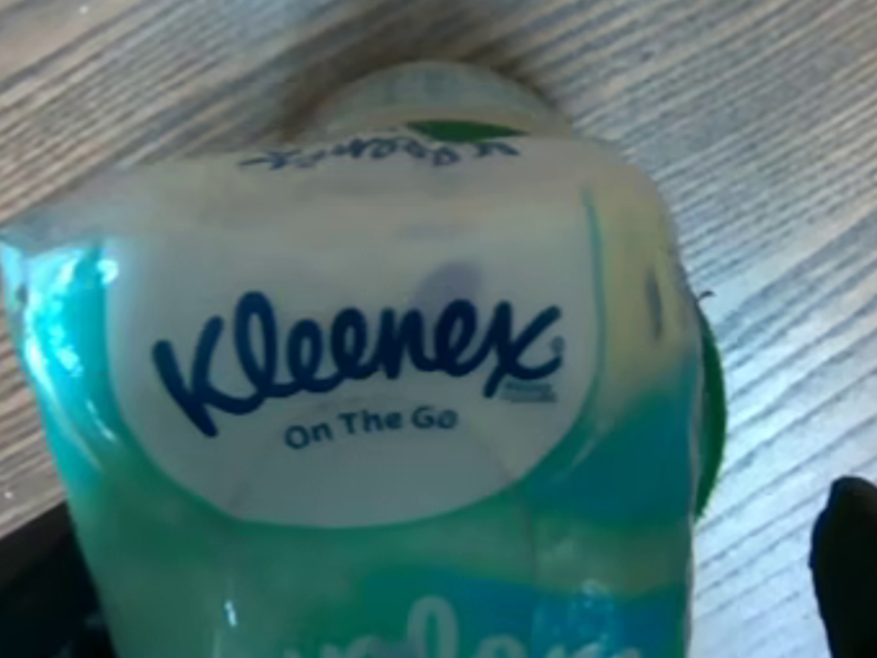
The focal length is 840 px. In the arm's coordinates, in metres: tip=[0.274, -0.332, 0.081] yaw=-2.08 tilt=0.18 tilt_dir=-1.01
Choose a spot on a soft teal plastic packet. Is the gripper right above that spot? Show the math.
Soft teal plastic packet: at (354, 323)
Going straight down, the gripper lands at: (452, 258)
Offset right in the image ≈ -0.012 m
Offset up in the image ≈ 0.034 m, ignoring height (the point only appears below the landing spot because of the viewpoint)
Image right, in the arm's axes = (cos(yaw), sin(yaw)) = (cos(-2.08), sin(-2.08)) = (-0.487, -0.873)
Image up, in the arm's axes = (-sin(yaw), cos(yaw)) = (0.873, -0.487)
Move = offset right × image right + offset up × image up = -0.012 × (-0.487, -0.873) + 0.034 × (0.873, -0.487) = (0.036, -0.006) m
Goal = tip + move = (0.274, -0.332) + (0.036, -0.006) = (0.310, -0.338) m
Distance to move = √(0.036² + (-0.006)²) = 0.036 m
Lined up (within 0.02 m)? 0.036 ≥ 0.02, so no
